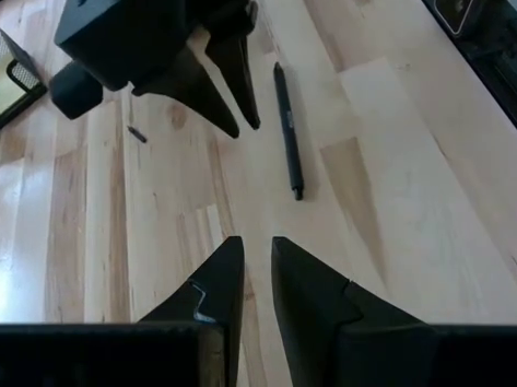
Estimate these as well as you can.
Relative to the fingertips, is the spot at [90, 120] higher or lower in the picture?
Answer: higher
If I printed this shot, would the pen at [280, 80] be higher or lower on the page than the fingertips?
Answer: higher
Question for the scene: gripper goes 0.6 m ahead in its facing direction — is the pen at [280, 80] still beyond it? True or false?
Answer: false
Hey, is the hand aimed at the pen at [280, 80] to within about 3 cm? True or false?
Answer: false
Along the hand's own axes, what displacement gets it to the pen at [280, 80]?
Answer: right: 0.035 m, up: 0.042 m, forward: 0.248 m
